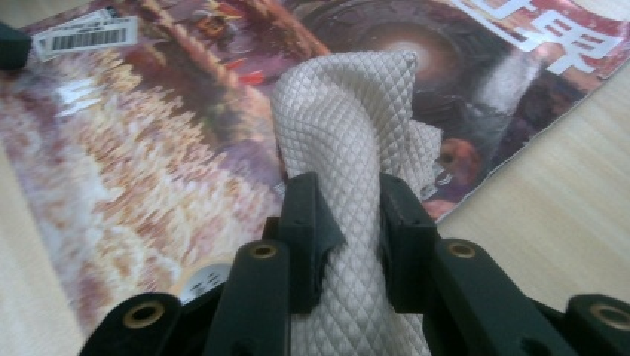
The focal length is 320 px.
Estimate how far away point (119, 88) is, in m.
0.14
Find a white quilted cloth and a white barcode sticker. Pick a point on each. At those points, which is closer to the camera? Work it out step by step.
White quilted cloth: at (351, 137), depth ~ 8.6 cm
White barcode sticker: at (112, 33), depth ~ 15.1 cm
Comparison: 8.6 < 15.1
Answer: white quilted cloth
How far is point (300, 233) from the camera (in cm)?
6.8
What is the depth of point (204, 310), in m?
0.06
